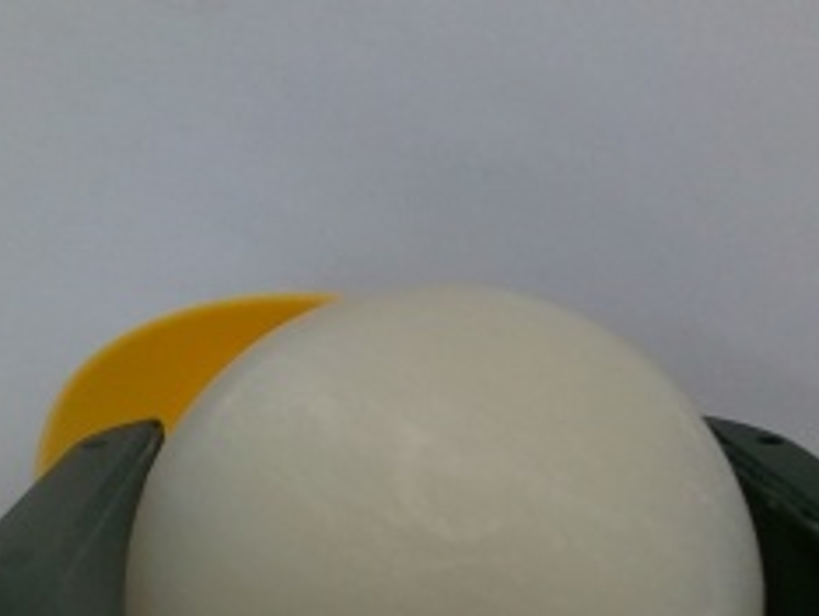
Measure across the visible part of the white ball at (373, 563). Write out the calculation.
Actual span ≈ 6.5 cm
Edges: (131, 563), (757, 563)
Span in pixels = 757 − 131 = 626 px
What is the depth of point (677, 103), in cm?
19.3
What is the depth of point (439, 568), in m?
0.07
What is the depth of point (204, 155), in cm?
20.4
